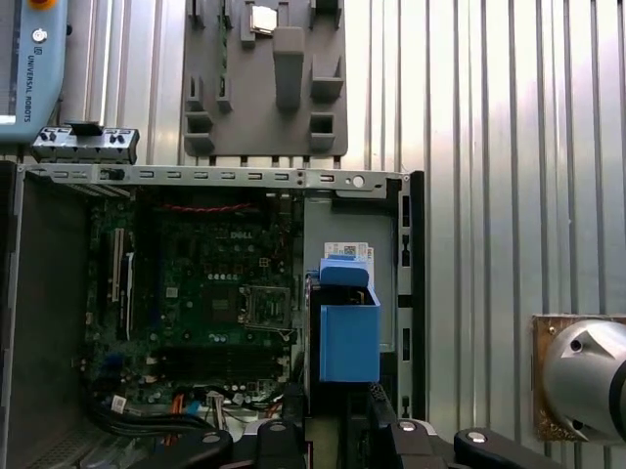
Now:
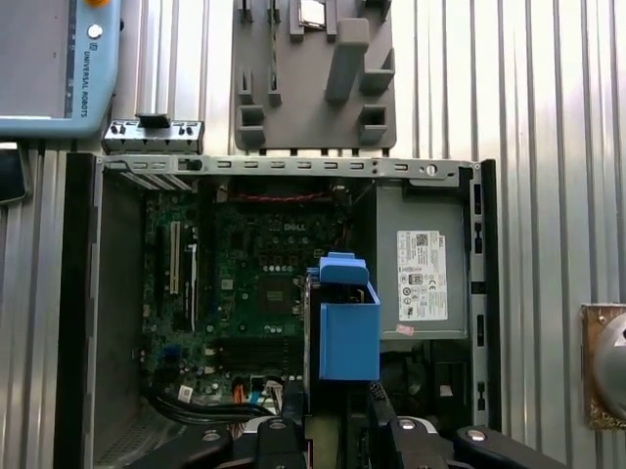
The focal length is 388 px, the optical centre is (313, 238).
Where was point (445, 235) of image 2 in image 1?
[374, 247]
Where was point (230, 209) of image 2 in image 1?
[174, 217]
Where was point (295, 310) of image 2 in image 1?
[241, 319]
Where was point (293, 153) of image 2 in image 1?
[243, 161]
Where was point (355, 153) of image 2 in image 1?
[306, 161]
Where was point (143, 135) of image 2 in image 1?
[73, 143]
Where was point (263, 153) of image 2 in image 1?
[211, 161]
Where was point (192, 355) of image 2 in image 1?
[135, 363]
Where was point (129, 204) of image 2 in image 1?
[70, 211]
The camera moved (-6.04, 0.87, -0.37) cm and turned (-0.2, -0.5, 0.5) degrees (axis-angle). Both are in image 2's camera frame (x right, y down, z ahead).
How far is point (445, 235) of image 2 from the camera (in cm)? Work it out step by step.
In image 1: (374, 247)
Lens distortion: small
With the camera's turn undone = (374, 247) rotated by (0.2, 0.5, -0.5) degrees = (378, 245)
Disparity in x = 378 - 445 = -67 px
Pixels from centre = 378 - 313 = 65 px
Depth = (focal length * move right - pixels from centre * move ahead) / disparity = (388 * (-6.04) - 65 * (-0.37)) / (-67) = (-2343.52 - (-24.05)) / (-67) = -2319.47 / (-67) = 34.6 cm
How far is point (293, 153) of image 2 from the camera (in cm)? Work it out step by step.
In image 1: (243, 161)
Lens distortion: small
With the camera's turn undone = (243, 161) rotated by (0.2, 0.5, -0.5) degrees = (246, 160)
Disparity in x = 246 - 293 = -47 px
Pixels from centre = 246 - 313 = -67 px
Depth = (focal length * move right - pixels from centre * move ahead) / disparity = (388 * (-6.04) - (-67) * (-0.37)) / (-47) = (-2343.52 - 24.79) / (-47) = -2368.31 / (-47) = 50.4 cm
